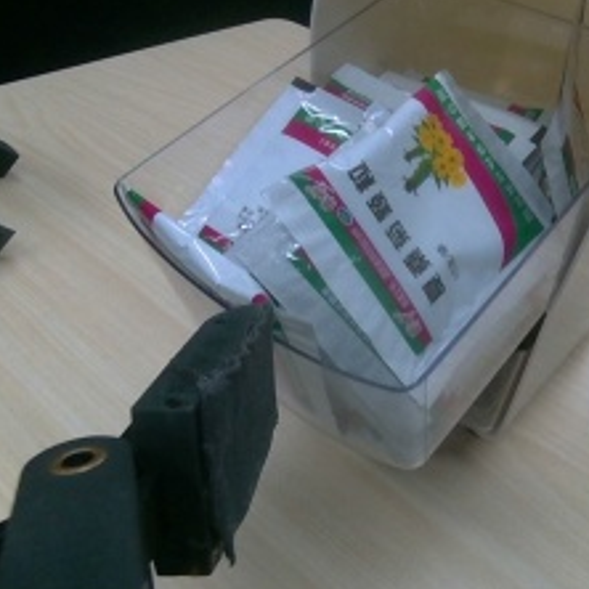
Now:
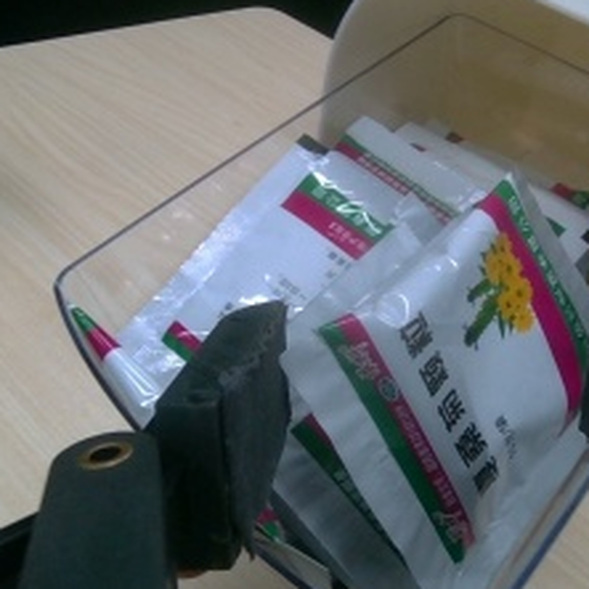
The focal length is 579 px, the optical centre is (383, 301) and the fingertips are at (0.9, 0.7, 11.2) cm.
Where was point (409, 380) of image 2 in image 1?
[360, 209]
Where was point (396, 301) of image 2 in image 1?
[346, 156]
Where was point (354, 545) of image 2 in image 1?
[339, 342]
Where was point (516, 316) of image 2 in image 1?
[450, 175]
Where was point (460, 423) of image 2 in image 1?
[406, 245]
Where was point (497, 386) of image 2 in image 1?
[437, 223]
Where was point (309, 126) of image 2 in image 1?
[301, 70]
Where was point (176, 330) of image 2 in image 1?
[206, 233]
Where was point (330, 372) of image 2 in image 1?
[300, 204]
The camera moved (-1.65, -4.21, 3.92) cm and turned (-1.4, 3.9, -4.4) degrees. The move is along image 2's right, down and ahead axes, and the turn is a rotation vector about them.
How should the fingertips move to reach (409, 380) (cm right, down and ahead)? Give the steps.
Match in image 1: (360, 209)
Lens distortion: small
Corrected for the turn = (360, 209) rotated by (1.4, -3.9, 4.4) degrees = (328, 191)
Parallax in y = 191 - 380 = -189 px
Pixels from centre = 191 - 301 = -110 px
Depth = (focal length * move down - pixels from centre * move ahead) / parallax = (579 * (-4.21) - (-110) * 3.92) / (-189) = (-2437.59 - (-431.2)) / (-189) = -2006.39 / (-189) = 10.6 cm
Right of the camera = (x - centre x) * depth / focal length = (409 - 383) * 10.6 / 579 = 0.5 cm
Down from the camera = (y - centre y) * depth / focal length = (380 - 301) * 10.6 / 579 = 1.4 cm
Offset = (right, down, depth) - fingertips = (0.5, 1.4, 10.6) - (0.9, 0.7, 11.2) = (-0.4, 0.7, -0.6) cm
Between the fingers? yes
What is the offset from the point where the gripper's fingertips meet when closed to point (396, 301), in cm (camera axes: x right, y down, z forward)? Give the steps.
Match in image 1: (346, 156)
Lens distortion: small
Corrected for the turn = (346, 156) rotated by (1.4, -3.9, 4.4) degrees = (318, 136)
Parallax in y = 136 - 301 = -165 px
Pixels from centre = 136 - 301 = -165 px
Depth = (focal length * move down - pixels from centre * move ahead) / parallax = (579 * (-4.21) - (-165) * 3.92) / (-165) = (-2437.59 - (-646.8)) / (-165) = -1790.79 / (-165) = 10.9 cm
Right of the camera = (x - centre x) * depth / focal length = (396 - 383) * 10.9 / 579 = 0.2 cm
Down from the camera = (y - centre y) * depth / focal length = (301 - 301) * 10.9 / 579 = 0.0 cm
Offset = (right, down, depth) - fingertips = (0.2, 0.0, 10.9) - (0.9, 0.7, 11.2) = (-0.7, -0.7, -0.3) cm
Between the fingers? yes
